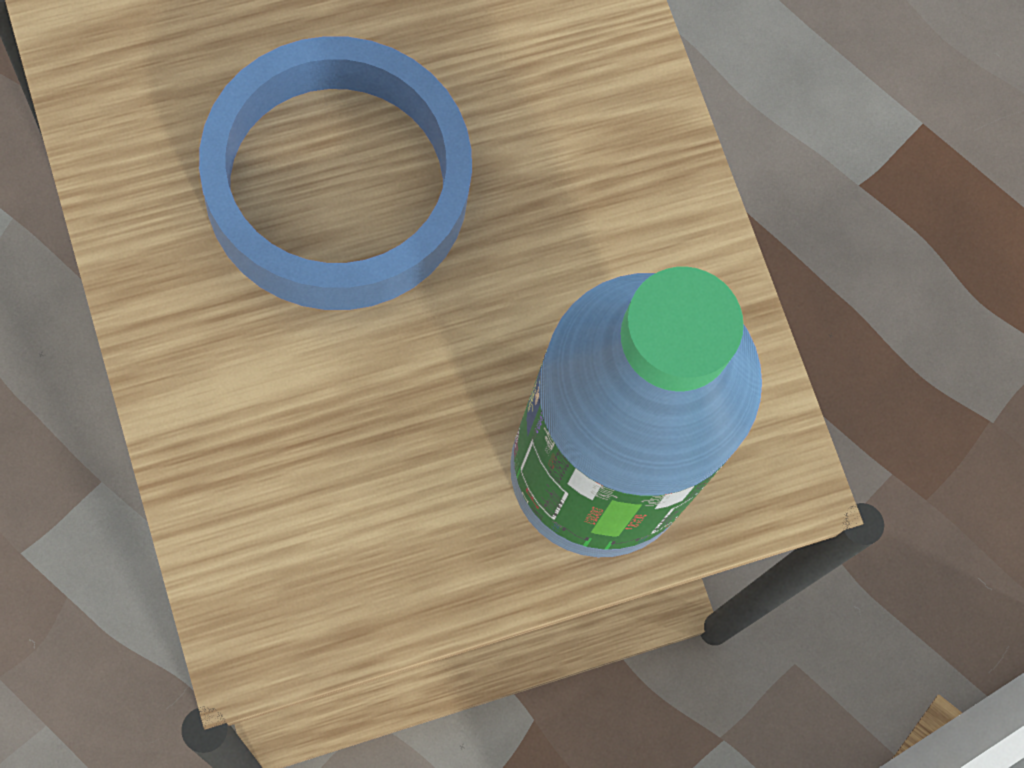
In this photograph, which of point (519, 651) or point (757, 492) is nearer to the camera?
point (757, 492)

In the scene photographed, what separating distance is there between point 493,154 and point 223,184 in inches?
3.95

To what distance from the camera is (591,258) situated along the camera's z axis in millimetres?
629

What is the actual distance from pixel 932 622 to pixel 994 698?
0.171ft

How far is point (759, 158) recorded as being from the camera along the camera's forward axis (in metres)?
0.935

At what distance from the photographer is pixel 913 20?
96.6 cm

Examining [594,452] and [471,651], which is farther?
[471,651]

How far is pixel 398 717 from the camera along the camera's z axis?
0.827 metres

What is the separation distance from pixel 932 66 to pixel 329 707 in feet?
1.552

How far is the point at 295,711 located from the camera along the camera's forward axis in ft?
2.703

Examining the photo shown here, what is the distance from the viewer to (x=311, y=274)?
593 mm

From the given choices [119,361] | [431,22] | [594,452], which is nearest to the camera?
[594,452]

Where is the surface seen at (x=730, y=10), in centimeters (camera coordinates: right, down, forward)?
(11.9, -20.4, 95.8)

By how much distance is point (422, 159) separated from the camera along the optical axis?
0.634m

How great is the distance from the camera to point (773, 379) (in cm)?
62.2

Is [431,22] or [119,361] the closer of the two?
[119,361]

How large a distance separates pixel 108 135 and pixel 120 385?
0.093m

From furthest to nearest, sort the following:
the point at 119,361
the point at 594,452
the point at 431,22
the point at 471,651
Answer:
1. the point at 471,651
2. the point at 431,22
3. the point at 119,361
4. the point at 594,452

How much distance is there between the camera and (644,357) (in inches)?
17.56

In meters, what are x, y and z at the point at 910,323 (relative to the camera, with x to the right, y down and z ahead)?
(0.208, -0.032, 0.917)

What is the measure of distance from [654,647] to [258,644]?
0.309 m

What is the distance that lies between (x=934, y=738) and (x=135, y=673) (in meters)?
0.379

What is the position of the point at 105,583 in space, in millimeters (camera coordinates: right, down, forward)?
(-195, 96, 844)
